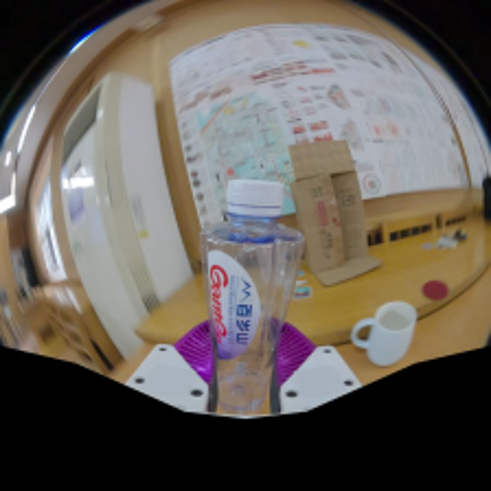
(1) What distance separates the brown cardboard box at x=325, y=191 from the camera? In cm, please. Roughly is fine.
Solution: about 52 centimeters
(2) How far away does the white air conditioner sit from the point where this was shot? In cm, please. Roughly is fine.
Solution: about 54 centimeters
